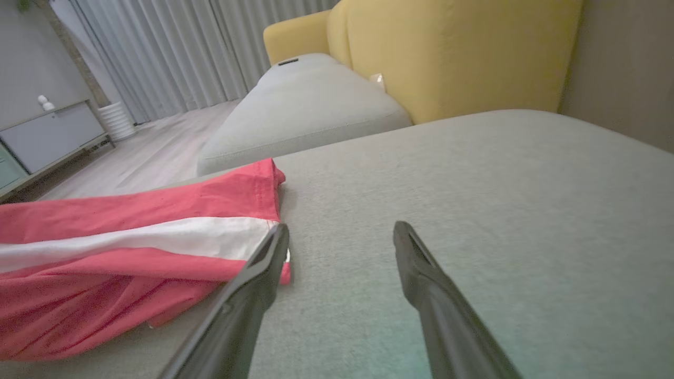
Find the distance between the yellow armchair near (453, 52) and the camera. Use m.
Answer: 0.495 m
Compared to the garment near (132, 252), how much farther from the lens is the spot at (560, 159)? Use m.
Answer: 0.088 m
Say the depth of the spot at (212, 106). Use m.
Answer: 3.430 m
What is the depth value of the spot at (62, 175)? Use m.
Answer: 2.145 m
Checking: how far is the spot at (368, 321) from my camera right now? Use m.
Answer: 0.158 m
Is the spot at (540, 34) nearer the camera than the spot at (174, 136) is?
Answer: yes
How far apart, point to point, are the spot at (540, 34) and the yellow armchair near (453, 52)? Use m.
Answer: 0.171 m
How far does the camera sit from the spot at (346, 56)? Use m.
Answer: 1.532 m
